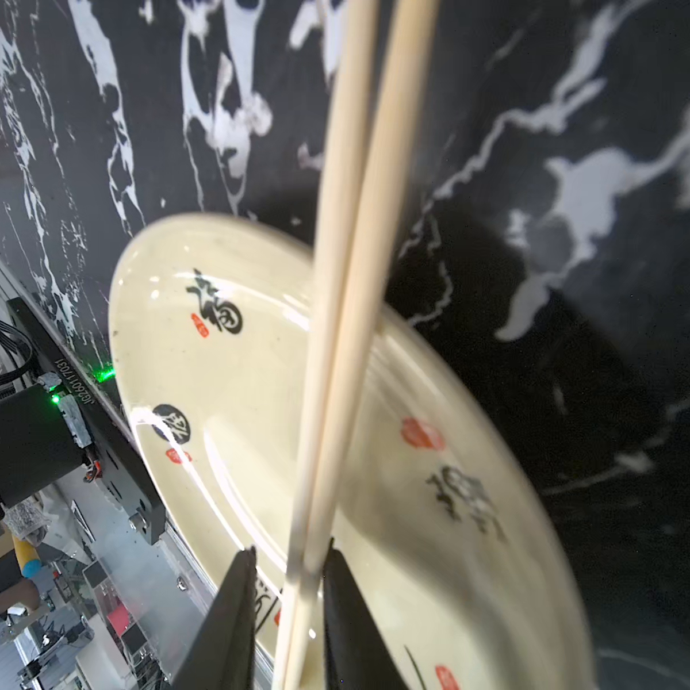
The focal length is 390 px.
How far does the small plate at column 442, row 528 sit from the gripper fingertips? 3.9 cm
